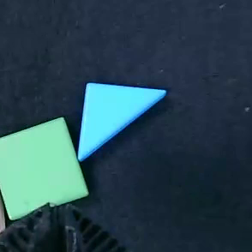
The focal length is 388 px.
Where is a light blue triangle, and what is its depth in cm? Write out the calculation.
Location: (111, 111)
Edge pixels: (89, 83), (124, 127)
Span in pixels = √((124 − 89)² + (127 − 83)²) = 56 px
Physical span ≈ 2.5 cm
Distance = focal length × physical span / span in pixels = 388 × 2.5 / 56 = 17.3 cm
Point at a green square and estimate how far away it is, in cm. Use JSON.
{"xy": [36, 167], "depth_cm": 16.7}
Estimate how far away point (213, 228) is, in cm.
16.9
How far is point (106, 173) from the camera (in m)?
0.174
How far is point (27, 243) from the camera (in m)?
0.111
